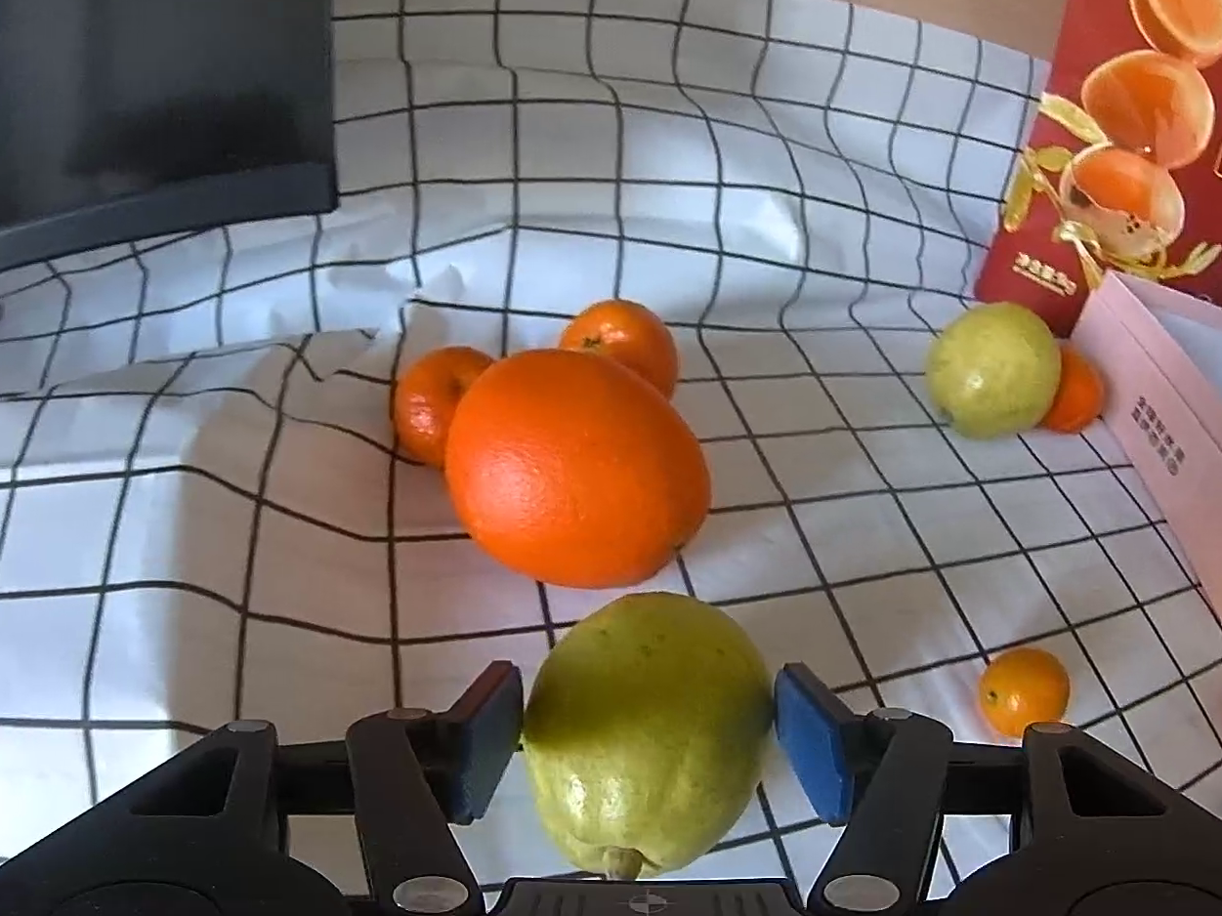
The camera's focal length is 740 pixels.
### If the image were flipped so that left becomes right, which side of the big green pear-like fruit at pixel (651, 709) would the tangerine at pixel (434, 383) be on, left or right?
right

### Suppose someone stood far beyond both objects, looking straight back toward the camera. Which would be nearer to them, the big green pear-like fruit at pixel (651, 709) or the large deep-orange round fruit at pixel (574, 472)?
the large deep-orange round fruit

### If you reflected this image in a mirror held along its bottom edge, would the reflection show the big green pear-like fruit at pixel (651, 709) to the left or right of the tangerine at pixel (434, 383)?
right

